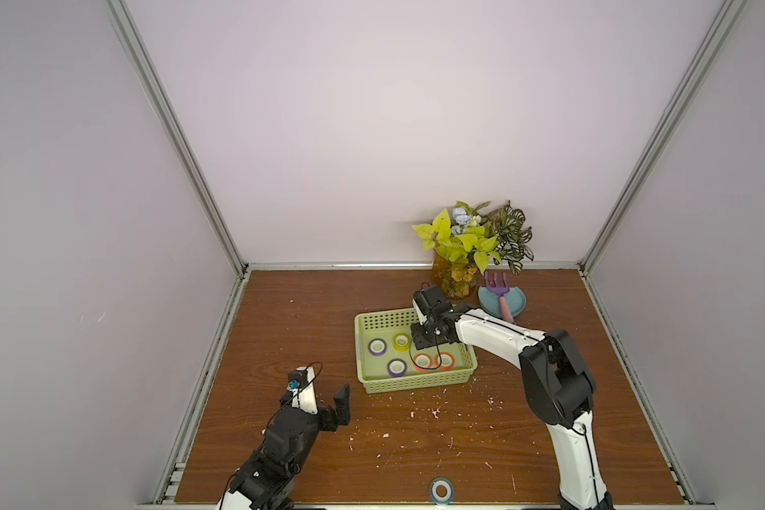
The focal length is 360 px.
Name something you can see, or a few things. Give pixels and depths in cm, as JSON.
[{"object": "amber vase with flowers", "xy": [462, 240], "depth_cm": 93.1}, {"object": "blue tape roll", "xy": [441, 489], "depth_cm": 79.8}]
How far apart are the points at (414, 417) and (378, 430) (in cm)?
9.2
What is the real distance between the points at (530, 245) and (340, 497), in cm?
78.5
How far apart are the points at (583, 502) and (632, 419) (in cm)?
39.0
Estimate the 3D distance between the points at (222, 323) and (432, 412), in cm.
71.8
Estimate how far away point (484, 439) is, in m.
0.873
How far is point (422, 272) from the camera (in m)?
1.218
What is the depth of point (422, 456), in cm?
84.2
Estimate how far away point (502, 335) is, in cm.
63.5
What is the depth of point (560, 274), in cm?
123.1
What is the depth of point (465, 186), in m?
1.002
